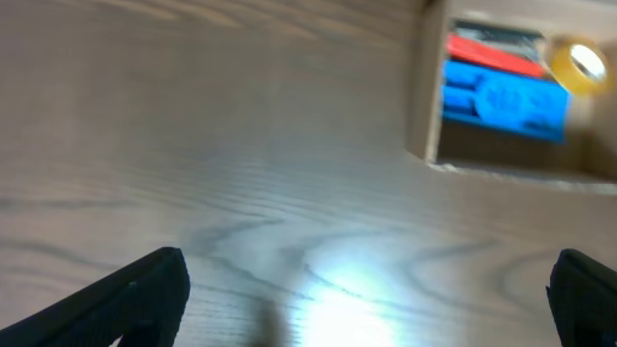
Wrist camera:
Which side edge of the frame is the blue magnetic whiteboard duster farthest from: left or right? left
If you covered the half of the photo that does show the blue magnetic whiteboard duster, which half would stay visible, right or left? left
